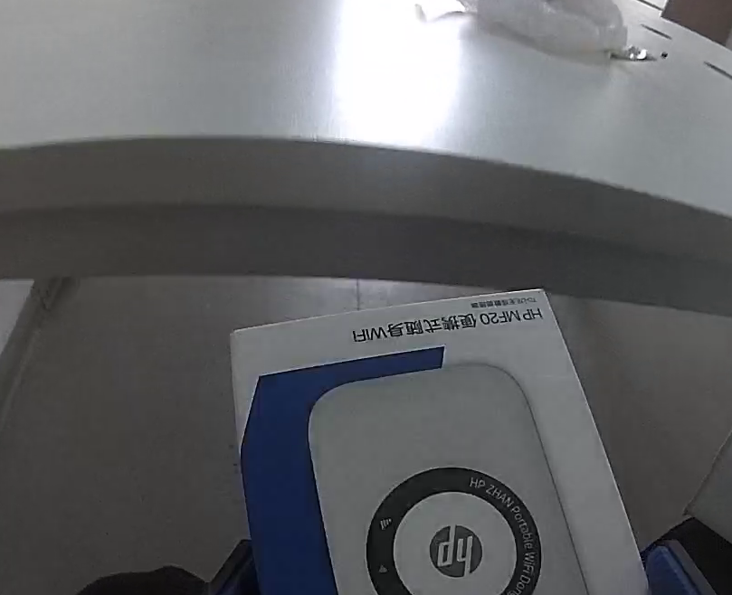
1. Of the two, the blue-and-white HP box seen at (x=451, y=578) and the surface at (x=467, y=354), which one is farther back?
the surface at (x=467, y=354)
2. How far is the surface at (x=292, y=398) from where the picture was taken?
around 10.9 centimetres
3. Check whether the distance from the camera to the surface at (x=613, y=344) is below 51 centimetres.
no
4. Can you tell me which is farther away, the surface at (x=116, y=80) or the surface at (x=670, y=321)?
the surface at (x=670, y=321)
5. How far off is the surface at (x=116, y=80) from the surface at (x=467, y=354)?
around 16.5 centimetres
